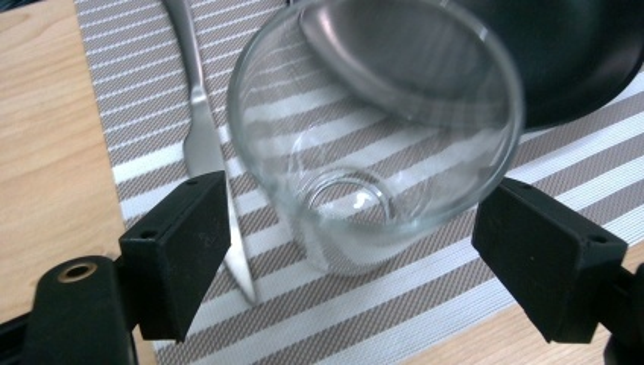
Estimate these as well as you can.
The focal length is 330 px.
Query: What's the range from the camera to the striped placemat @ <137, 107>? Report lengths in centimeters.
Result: approximately 19.9cm
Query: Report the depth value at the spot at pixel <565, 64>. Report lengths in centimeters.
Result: approximately 18.9cm
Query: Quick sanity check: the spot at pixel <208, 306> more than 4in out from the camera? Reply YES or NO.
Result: YES
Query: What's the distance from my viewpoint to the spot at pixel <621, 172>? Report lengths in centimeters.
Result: approximately 17.8cm
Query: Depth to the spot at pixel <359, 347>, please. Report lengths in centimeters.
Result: approximately 15.1cm
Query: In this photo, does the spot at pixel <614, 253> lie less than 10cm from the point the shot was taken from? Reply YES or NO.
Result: YES
